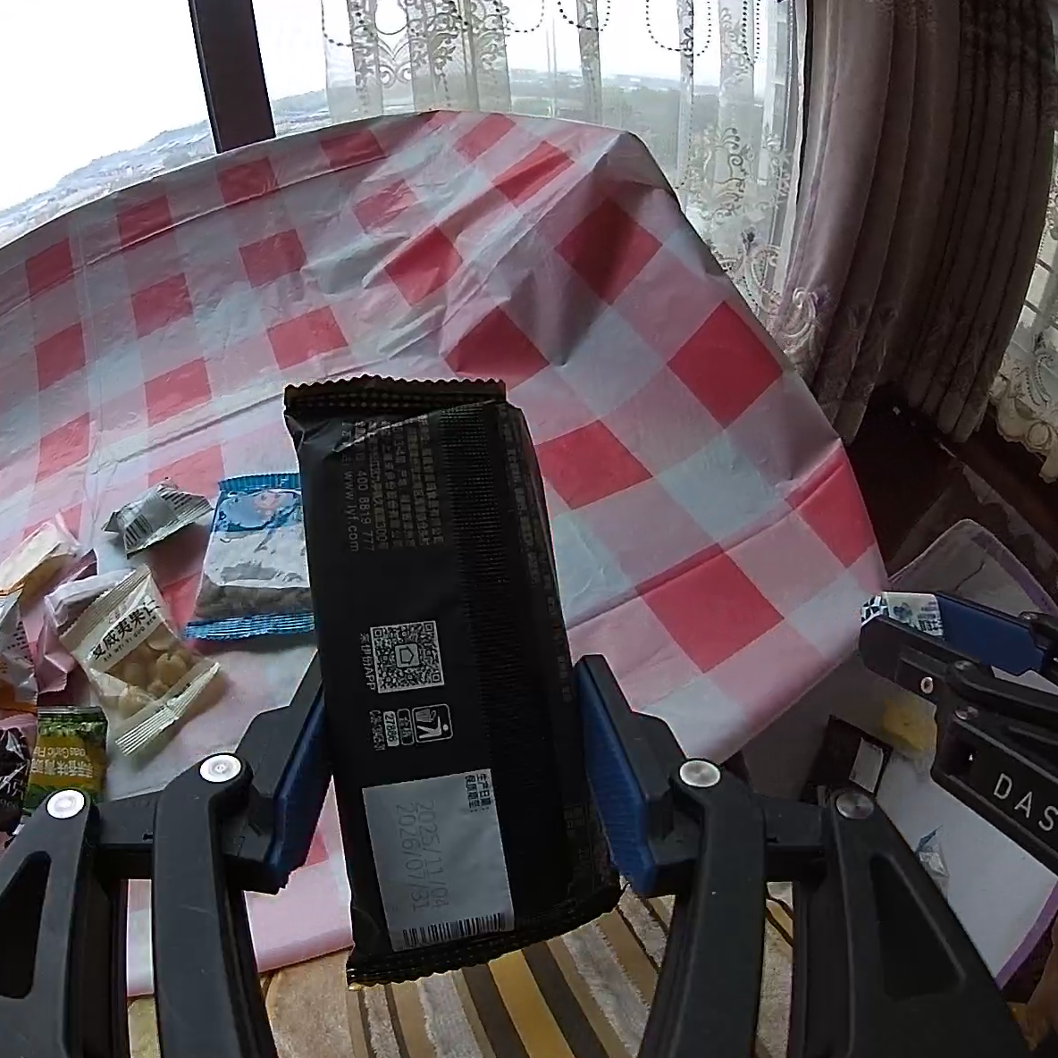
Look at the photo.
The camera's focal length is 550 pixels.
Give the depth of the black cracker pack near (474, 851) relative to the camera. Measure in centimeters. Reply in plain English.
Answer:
In this image, the depth of the black cracker pack near (474, 851) is roughly 9.2cm.
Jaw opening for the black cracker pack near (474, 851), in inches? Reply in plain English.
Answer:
Side to side, the width of the black cracker pack near (474, 851) is about 1.9in.
